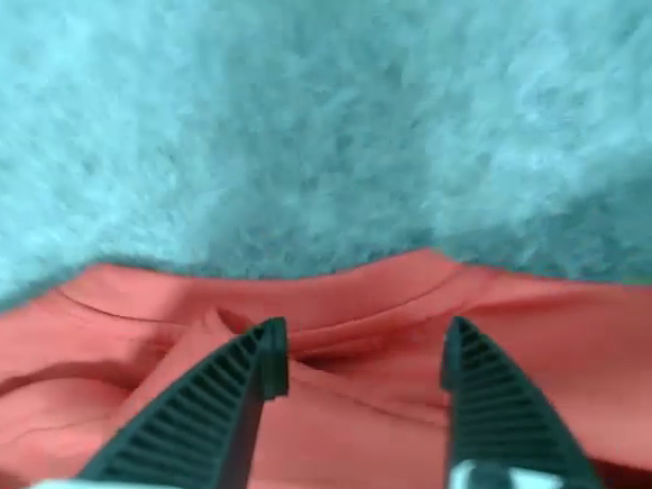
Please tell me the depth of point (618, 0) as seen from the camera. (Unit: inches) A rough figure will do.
6 inches
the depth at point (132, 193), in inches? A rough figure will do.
7 inches
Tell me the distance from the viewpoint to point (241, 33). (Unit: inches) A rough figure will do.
7 inches
